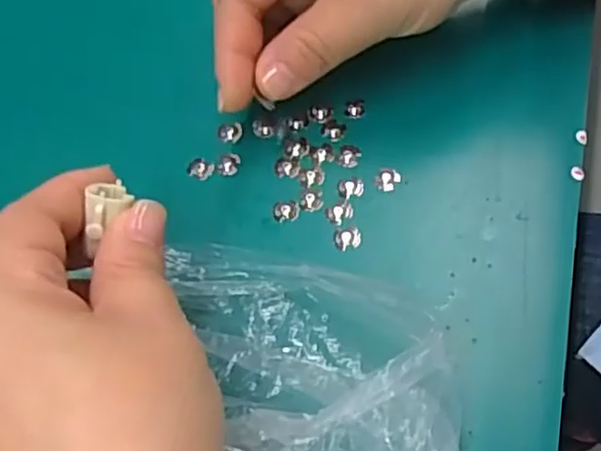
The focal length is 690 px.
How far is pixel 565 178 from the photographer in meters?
0.262

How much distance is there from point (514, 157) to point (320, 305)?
98 mm

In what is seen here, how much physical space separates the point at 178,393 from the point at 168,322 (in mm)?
25

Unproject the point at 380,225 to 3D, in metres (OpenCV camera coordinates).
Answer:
(0.031, 0.000, 0.266)

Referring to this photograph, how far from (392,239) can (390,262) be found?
10 millimetres

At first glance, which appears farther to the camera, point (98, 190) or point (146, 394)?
point (98, 190)

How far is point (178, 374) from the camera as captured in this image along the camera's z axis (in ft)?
0.570

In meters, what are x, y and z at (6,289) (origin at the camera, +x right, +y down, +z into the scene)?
(-0.069, 0.016, 0.178)

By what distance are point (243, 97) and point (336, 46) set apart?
1.58 inches

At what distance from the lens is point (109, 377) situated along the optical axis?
165 mm

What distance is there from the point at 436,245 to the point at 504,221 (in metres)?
0.028

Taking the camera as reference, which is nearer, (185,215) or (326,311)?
(326,311)

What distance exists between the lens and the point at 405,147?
0.930 feet

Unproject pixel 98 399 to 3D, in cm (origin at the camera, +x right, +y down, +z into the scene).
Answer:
(-4.4, 3.9, 16.2)

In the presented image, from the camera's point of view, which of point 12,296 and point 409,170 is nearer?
point 12,296

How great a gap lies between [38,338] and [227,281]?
93mm

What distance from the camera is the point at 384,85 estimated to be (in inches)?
11.76

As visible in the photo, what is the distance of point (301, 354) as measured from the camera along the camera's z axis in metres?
0.244

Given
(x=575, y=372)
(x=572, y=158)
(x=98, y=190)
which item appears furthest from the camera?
(x=575, y=372)

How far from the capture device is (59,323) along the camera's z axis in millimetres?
174

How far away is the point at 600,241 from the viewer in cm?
48.6

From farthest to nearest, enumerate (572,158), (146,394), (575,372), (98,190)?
(575,372), (572,158), (98,190), (146,394)

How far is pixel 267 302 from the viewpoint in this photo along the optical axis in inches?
10.14
